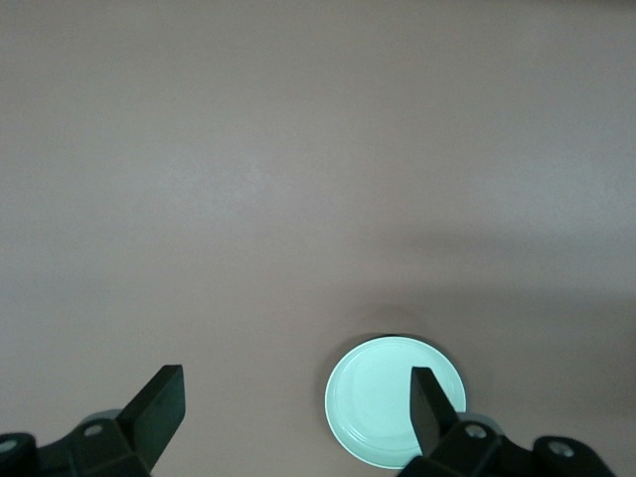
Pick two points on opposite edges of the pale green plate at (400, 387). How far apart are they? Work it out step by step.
Physical size ≈ 18.7 cm
Edges: (342, 445), (437, 351)
Size in pixels = √((437 - 342)² + (445 - 351)²) = 134 px
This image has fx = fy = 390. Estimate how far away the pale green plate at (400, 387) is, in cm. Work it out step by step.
Distance = focal length · physical size / size in pixels = 390 · 18.7 / 134 = 54.4 cm
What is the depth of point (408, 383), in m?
0.57
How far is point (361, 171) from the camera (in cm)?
52.0
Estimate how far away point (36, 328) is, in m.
0.56
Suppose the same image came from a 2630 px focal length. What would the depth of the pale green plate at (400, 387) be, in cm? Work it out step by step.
Distance = focal length · physical size / size in pixels = 2630 · 18.7 / 134 = 367.0 cm
